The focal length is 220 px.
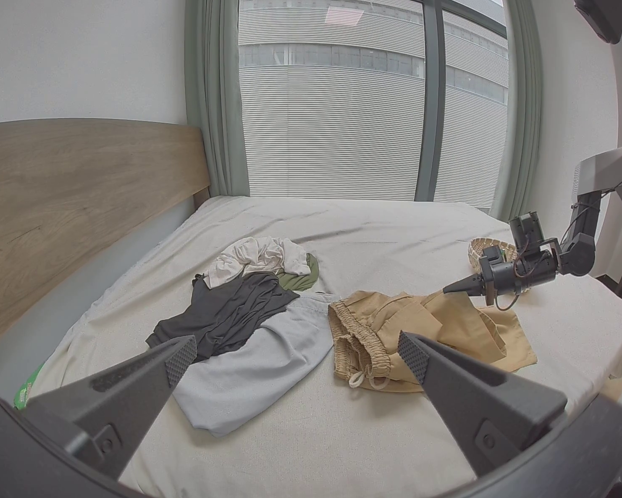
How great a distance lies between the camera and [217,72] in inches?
38.24

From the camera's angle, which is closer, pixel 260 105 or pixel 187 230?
pixel 187 230

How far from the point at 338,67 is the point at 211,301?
157.1 cm

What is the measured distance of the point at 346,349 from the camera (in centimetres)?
40.0

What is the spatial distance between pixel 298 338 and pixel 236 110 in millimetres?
1306

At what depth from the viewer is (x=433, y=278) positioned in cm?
63.5

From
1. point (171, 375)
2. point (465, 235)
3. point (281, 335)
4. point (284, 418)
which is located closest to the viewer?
point (171, 375)

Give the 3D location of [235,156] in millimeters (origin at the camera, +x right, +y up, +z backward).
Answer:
(-473, 587, -1252)

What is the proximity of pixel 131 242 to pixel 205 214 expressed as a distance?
45.4 cm

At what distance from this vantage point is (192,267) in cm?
60.9

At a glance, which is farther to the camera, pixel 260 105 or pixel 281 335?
pixel 260 105

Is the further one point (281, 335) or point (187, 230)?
point (187, 230)

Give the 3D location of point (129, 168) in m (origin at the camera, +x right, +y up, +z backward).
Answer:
(-0.631, 0.271, -0.577)

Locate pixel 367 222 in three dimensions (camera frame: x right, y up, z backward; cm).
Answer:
(27.2, 12.3, -103.4)

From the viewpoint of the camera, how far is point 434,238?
0.90m

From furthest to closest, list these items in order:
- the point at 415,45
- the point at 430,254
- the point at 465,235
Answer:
the point at 415,45 → the point at 465,235 → the point at 430,254

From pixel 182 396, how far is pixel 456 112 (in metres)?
2.03

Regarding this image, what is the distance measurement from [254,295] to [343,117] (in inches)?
53.48

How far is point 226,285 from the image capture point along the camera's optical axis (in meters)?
0.51

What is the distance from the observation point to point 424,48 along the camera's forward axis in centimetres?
112.8

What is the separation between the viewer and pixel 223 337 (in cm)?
37.5

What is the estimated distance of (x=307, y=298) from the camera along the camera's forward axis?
1.690 feet

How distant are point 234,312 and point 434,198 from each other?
1.68m
